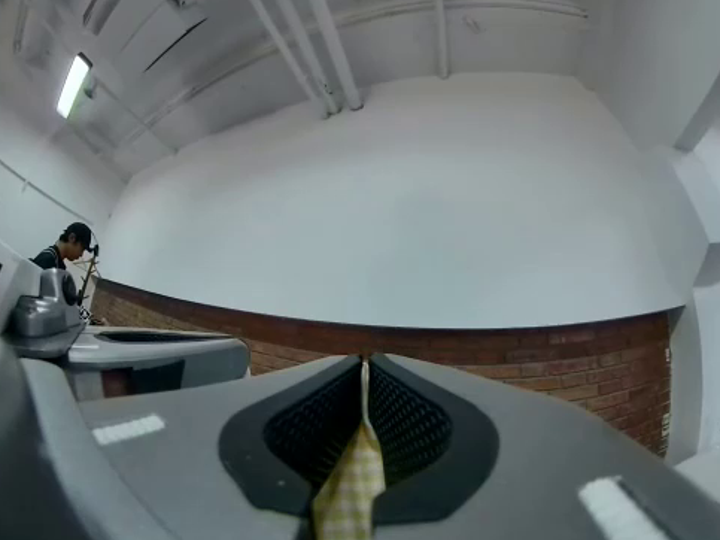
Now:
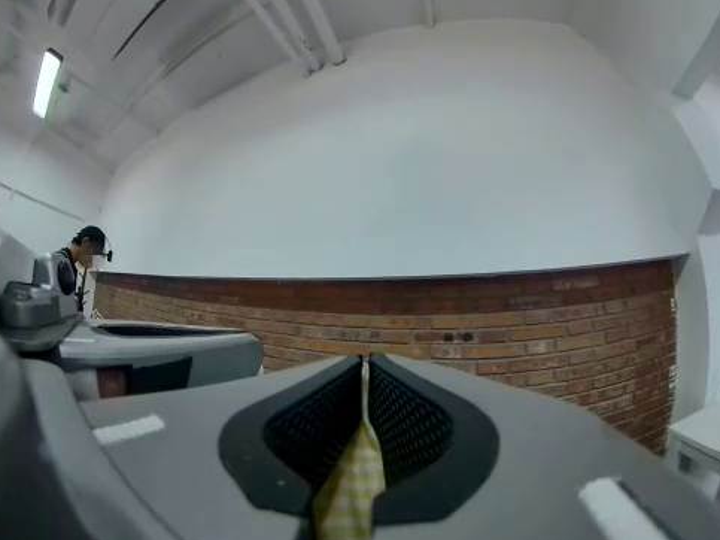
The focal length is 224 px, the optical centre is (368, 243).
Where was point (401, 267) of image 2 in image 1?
[404, 318]
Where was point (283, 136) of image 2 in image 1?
[298, 176]
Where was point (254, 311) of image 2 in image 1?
[255, 344]
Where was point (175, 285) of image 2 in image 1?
[177, 306]
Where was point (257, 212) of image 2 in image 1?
[267, 249]
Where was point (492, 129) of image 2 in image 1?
[498, 186]
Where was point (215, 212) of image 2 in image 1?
[225, 242]
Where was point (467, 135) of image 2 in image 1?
[474, 191]
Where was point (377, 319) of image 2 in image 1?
hidden
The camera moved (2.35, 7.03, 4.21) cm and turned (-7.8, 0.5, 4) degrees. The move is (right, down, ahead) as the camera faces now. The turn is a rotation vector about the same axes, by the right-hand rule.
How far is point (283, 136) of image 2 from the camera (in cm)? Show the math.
Same point in image 1: (298, 176)
Lens distortion: too large to triangulate
Estimated depth ≈ 115.7 cm
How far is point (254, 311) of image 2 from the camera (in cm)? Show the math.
Same point in image 1: (255, 344)
Lens distortion: too large to triangulate
Estimated depth ≈ 107.9 cm
